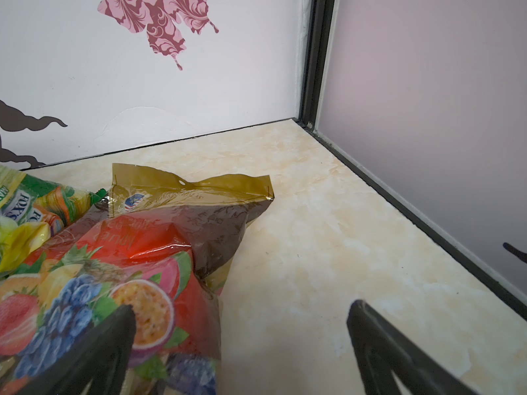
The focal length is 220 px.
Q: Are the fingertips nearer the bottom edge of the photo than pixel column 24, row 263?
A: Yes.
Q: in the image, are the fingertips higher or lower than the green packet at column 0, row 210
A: The fingertips are lower in the image.
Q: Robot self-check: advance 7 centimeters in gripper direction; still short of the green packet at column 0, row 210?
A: yes
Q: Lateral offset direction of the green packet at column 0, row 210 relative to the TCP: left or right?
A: Easy: left.
